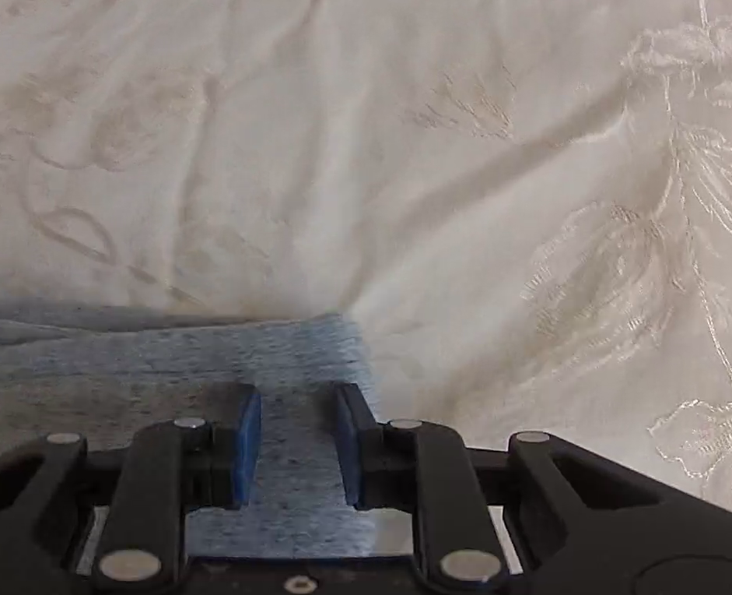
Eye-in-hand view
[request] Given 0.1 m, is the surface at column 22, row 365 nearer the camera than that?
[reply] No.
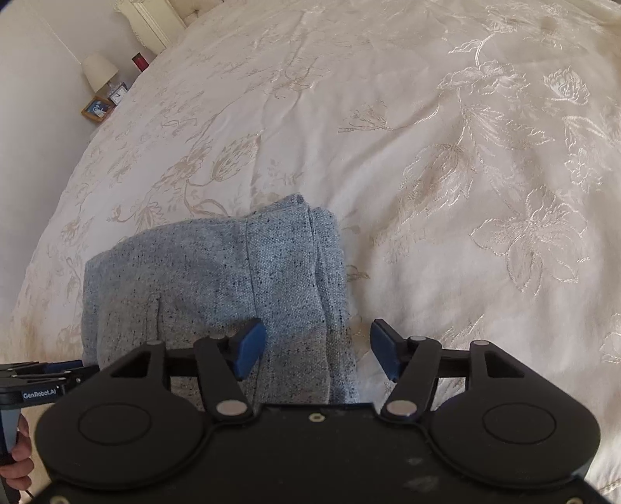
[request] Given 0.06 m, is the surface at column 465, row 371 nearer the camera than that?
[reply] No.
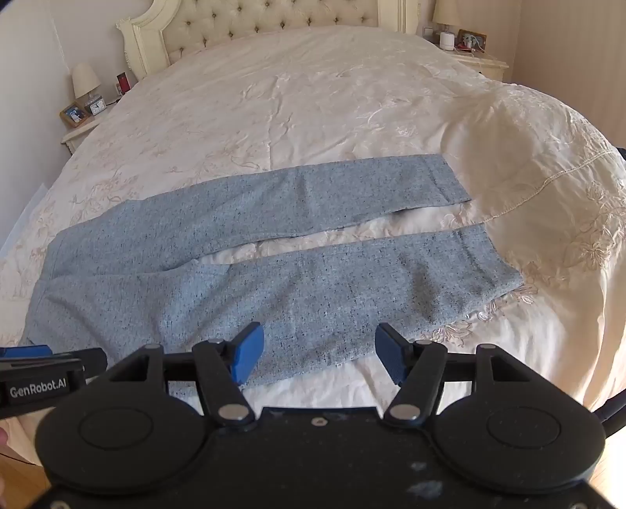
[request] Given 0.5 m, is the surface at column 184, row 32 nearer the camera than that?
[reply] No.
